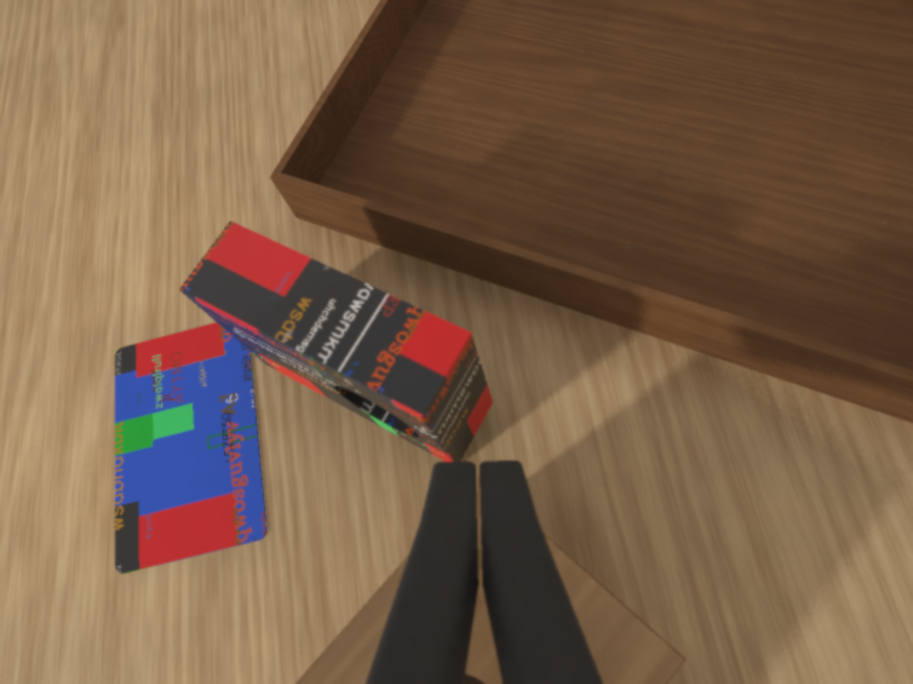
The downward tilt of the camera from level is 66 deg.
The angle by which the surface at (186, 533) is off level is 0 deg.
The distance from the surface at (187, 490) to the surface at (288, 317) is 9.1 cm.
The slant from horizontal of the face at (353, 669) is 0 deg.
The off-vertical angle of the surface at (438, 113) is 90 deg.
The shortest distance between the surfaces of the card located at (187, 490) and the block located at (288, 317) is 0.6 cm.
